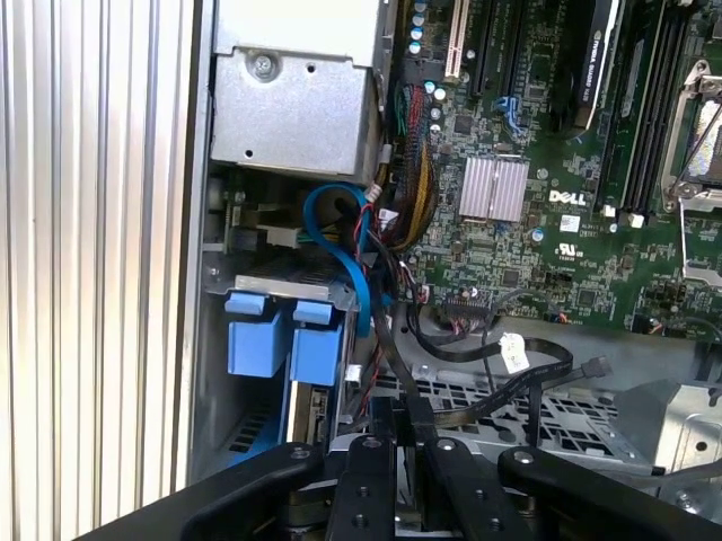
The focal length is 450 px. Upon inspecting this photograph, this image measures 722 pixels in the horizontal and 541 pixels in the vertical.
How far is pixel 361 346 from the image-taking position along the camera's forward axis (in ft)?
0.916

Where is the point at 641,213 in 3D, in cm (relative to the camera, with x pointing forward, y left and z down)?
(30.2, -19.1, -4.3)

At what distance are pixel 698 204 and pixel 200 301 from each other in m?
0.328

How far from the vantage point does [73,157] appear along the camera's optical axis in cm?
36.0

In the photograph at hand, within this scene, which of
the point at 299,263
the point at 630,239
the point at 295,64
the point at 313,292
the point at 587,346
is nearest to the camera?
the point at 295,64

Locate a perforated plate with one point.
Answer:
(474, 396)

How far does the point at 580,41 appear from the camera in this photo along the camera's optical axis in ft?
0.831

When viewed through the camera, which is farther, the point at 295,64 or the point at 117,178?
the point at 117,178

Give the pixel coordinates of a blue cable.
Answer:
(363, 289)

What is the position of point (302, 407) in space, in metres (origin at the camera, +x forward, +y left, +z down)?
(0.220, 0.029, 0.065)

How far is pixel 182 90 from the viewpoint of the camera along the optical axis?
1.138 feet

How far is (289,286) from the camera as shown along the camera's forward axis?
8.11 inches

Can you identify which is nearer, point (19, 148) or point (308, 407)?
point (308, 407)

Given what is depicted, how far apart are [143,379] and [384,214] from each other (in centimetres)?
26.3

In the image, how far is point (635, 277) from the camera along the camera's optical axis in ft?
1.066

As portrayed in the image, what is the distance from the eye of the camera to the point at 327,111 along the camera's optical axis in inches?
7.19

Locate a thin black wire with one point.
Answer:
[398,372]

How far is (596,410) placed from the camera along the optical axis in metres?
0.334

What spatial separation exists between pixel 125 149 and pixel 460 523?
376 mm

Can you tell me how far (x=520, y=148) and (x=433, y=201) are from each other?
4.20 inches
